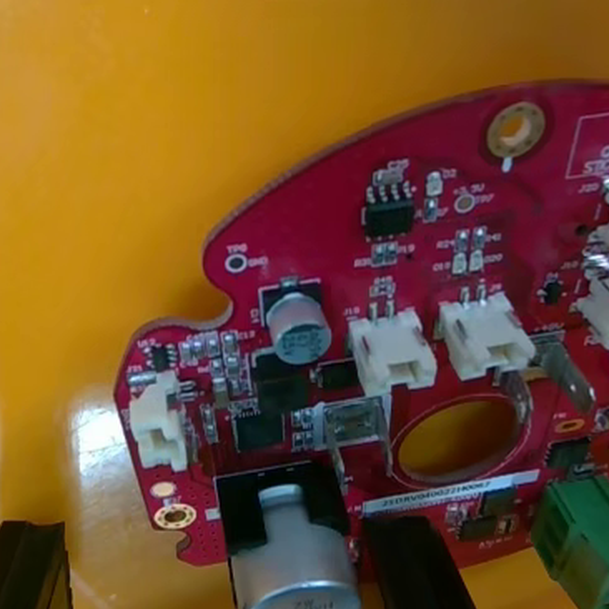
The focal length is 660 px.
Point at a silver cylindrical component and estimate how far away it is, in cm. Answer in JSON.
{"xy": [303, 579], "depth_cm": 7.9}
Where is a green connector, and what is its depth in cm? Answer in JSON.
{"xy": [588, 539], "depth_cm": 9.6}
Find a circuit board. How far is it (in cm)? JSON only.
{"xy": [371, 288], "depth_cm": 7.4}
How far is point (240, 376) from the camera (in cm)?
7.9
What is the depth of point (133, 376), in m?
0.08
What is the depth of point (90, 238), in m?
0.08
